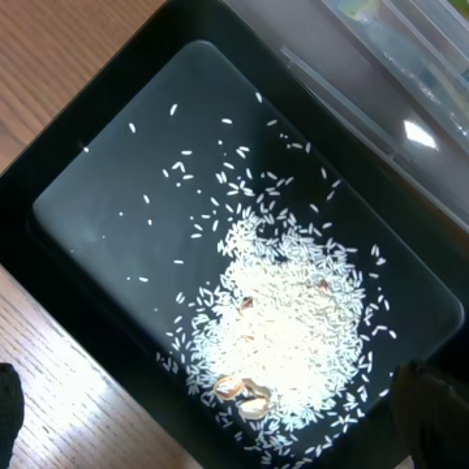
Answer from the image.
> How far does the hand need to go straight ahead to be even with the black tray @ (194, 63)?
21.1 centimetres
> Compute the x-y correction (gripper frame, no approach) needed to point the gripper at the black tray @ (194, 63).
0.6 centimetres to the left / 5.3 centimetres up
